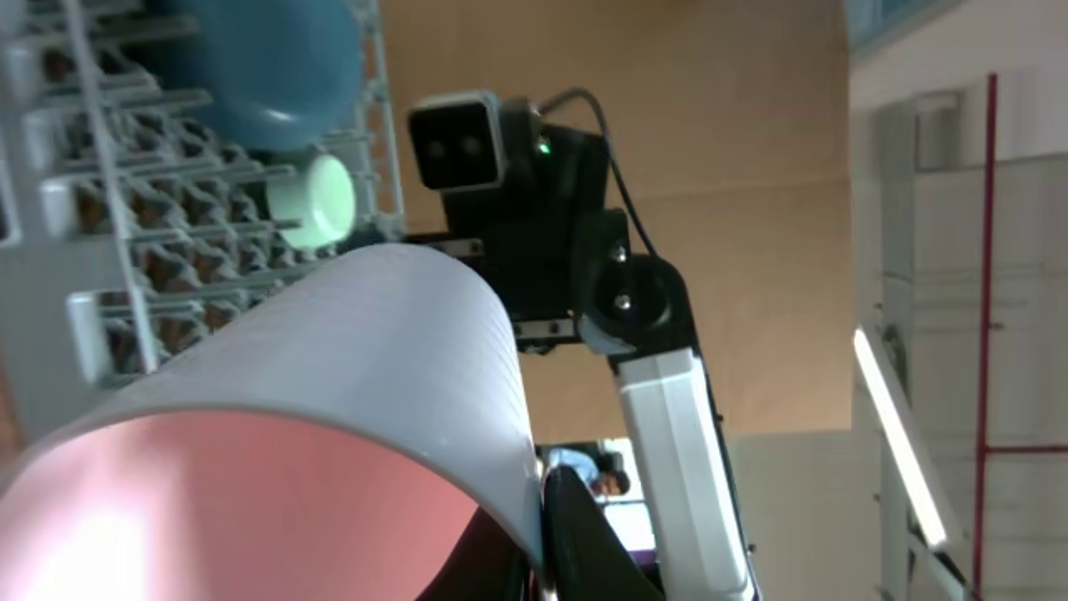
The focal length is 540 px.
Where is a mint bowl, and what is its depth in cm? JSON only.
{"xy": [317, 191], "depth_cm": 57.2}
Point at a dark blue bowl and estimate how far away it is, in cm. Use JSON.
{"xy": [286, 67], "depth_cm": 47.9}
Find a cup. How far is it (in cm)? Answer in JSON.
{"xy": [334, 384], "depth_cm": 6.2}
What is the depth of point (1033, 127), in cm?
244.4
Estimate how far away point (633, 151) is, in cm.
84.4
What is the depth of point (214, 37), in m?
0.435
